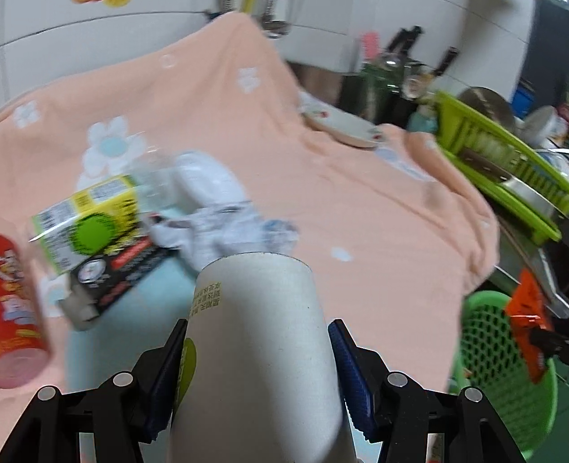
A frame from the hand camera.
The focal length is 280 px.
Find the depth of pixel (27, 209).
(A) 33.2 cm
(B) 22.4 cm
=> B
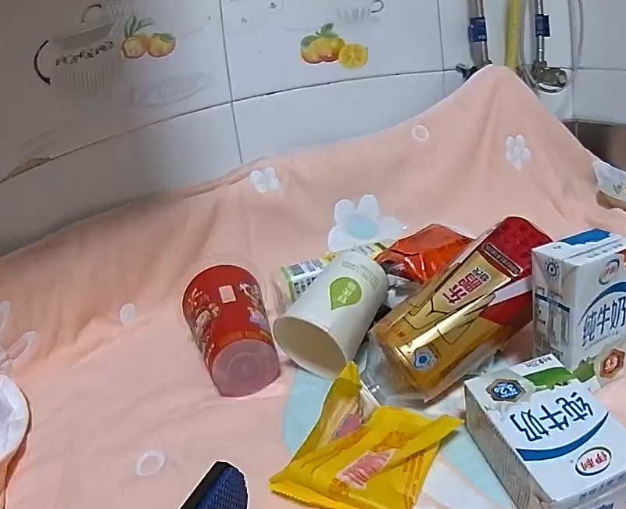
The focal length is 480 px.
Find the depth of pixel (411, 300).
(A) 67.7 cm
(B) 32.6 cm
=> B
